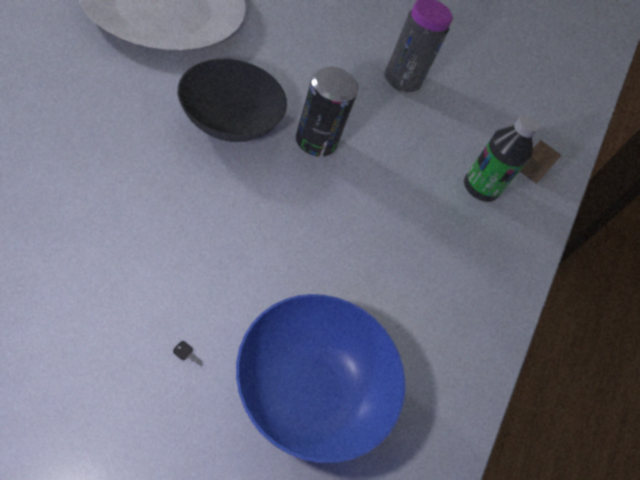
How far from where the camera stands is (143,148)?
0.788 metres

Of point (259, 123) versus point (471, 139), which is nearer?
point (259, 123)

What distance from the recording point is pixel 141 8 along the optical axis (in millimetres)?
939

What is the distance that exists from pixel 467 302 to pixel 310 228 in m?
0.236

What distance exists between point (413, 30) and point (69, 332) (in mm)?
656

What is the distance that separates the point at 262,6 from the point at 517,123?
513 mm

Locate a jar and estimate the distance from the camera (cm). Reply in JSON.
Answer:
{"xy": [418, 45], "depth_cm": 90.1}

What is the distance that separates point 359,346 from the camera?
671 mm

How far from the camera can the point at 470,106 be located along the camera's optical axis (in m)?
1.007

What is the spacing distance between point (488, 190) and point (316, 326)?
367 millimetres

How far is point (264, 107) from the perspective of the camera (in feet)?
2.836

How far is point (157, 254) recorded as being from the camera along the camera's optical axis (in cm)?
70.4

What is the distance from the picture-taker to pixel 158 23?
0.929 m

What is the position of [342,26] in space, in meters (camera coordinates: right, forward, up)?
(0.041, 1.047, 0.392)

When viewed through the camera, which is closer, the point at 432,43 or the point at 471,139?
the point at 432,43

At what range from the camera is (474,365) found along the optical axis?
28.47 inches

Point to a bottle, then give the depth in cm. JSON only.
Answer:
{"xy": [501, 160], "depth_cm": 81.5}

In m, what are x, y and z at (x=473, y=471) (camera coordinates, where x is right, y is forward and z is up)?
(0.174, 0.648, -0.263)

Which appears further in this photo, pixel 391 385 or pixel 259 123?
pixel 259 123
